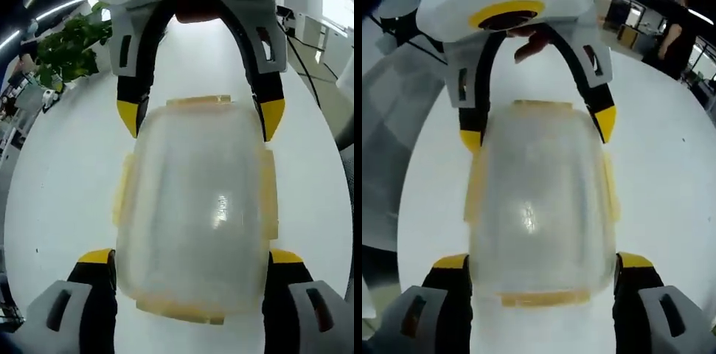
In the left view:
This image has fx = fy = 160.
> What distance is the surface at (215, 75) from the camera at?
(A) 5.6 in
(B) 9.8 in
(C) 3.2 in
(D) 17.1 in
(B)
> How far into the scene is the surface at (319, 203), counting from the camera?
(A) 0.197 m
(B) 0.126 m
(B)
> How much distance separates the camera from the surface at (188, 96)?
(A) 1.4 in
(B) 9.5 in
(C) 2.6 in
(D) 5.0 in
(B)
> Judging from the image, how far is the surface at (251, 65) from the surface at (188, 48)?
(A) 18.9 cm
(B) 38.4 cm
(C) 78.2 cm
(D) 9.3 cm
(B)
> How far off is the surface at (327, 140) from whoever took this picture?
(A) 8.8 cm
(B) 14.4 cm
(B)
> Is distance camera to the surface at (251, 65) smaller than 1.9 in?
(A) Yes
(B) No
(B)
